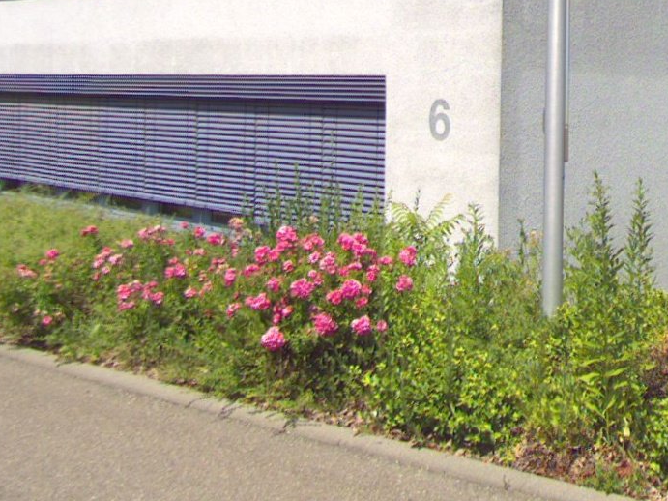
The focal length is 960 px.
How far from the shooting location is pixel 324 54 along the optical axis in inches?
422

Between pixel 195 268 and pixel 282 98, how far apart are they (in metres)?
4.40

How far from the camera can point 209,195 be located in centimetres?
1279

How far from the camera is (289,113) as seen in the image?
1141 centimetres

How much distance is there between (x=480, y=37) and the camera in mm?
8924

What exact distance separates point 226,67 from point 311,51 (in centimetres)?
160

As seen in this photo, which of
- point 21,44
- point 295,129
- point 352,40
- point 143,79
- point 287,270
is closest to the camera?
point 287,270

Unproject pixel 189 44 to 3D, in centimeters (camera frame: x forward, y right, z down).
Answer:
(1270, -178, -254)

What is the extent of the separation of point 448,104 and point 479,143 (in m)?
0.52

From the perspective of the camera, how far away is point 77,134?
1527 cm

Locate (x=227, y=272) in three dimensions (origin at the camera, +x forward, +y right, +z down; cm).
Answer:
(724, -72, 13)

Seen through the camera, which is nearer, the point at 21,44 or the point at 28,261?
the point at 28,261

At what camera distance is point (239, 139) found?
12197 mm

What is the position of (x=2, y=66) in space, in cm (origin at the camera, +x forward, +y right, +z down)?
(1671, -517, -290)

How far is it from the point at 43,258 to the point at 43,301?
0.47 meters

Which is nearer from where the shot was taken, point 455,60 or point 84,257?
point 84,257

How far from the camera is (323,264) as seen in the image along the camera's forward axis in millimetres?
5185

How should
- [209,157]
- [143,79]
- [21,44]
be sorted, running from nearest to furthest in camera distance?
1. [209,157]
2. [143,79]
3. [21,44]

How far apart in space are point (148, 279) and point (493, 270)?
93.1 inches

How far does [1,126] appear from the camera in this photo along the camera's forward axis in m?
17.2

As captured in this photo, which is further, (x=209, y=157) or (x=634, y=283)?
(x=209, y=157)

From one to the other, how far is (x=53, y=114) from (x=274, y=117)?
545cm

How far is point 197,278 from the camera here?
699 centimetres
